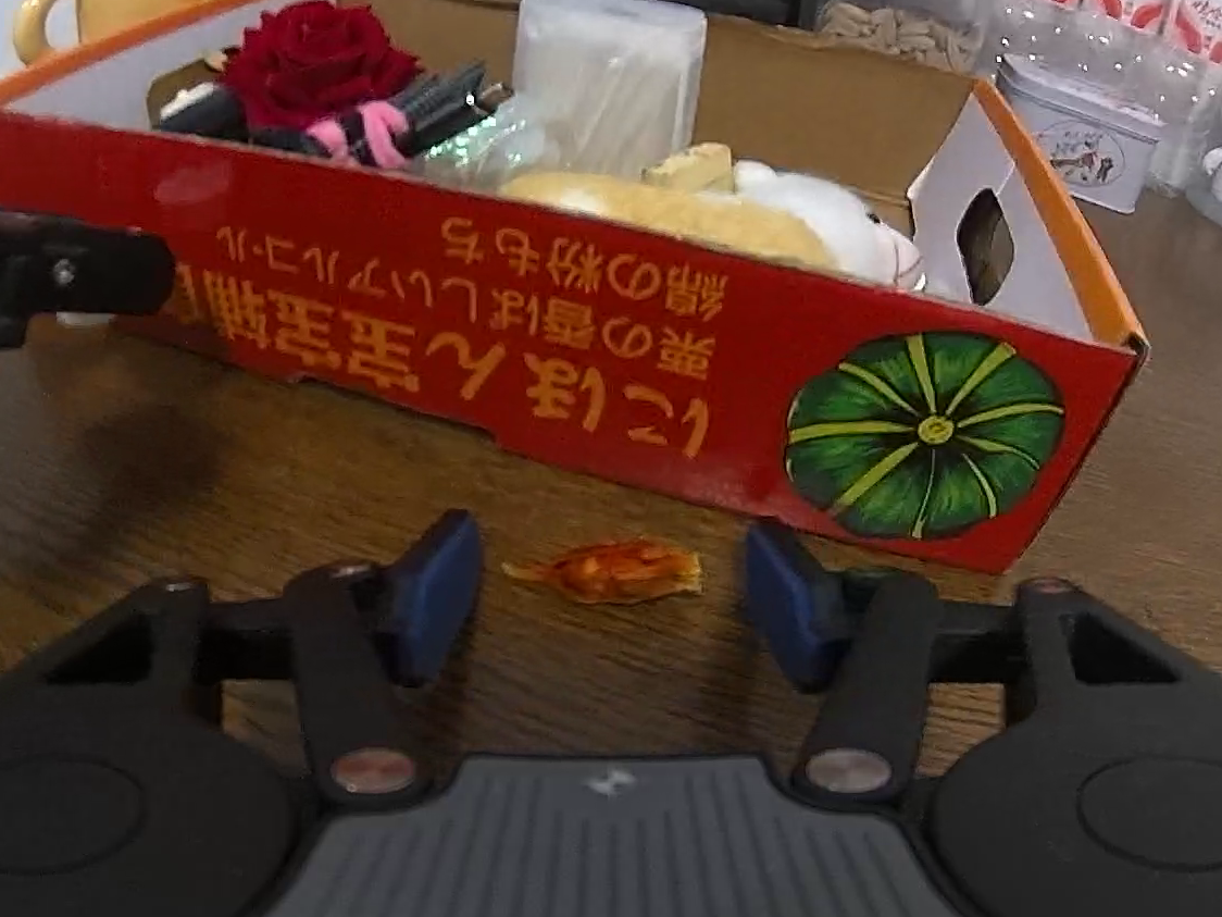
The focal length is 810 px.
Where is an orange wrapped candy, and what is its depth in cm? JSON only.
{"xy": [613, 570], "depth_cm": 15.6}
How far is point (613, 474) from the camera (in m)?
0.189
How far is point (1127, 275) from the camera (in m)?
0.350
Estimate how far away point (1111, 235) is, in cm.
39.0
